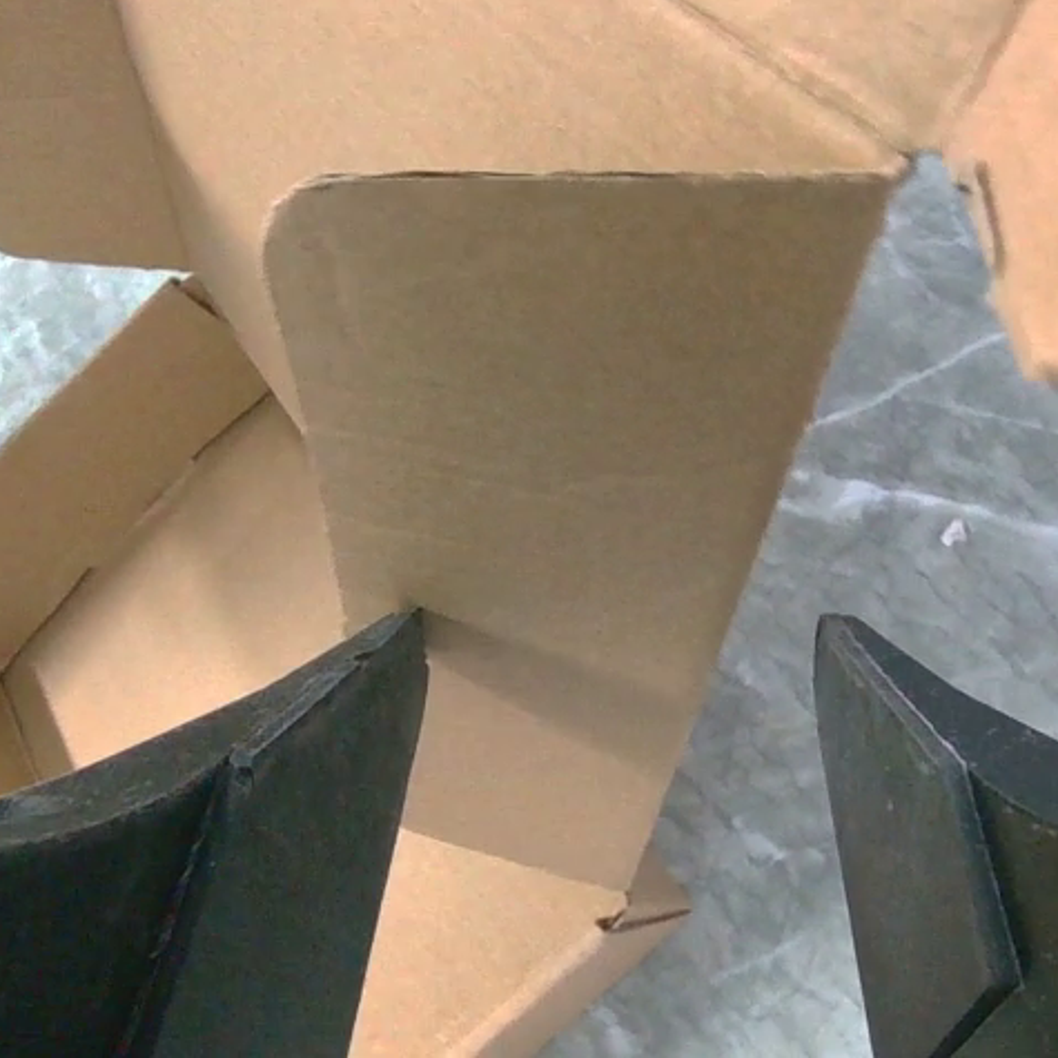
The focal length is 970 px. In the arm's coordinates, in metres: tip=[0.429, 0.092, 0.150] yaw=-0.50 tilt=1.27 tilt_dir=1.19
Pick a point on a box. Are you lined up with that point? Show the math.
Box: pixel (110, 591)
Going straight down, the gripper lands at: (619, 640)
Offset right in the image ≈ -0.285 m
Offset up in the image ≈ 0.078 m
Image right, in the arm's axes = (cos(yaw), sin(yaw)) = (cos(-0.50), sin(-0.50)) = (0.878, -0.479)
Image up, in the arm's axes = (-sin(yaw), cos(yaw)) = (0.479, 0.878)
Move = offset right · image right + offset up · image up = -0.285 · (0.878, -0.479) + 0.078 · (0.479, 0.878) = (-0.213, 0.205) m
Goal = tip + move = (0.429, 0.092) + (-0.213, 0.205) = (0.216, 0.297) m
Length of the move = √((-0.213)² + 0.205²) = 0.296 m
Lined up (within 0.02 m)? 0.296 ≥ 0.02, so no
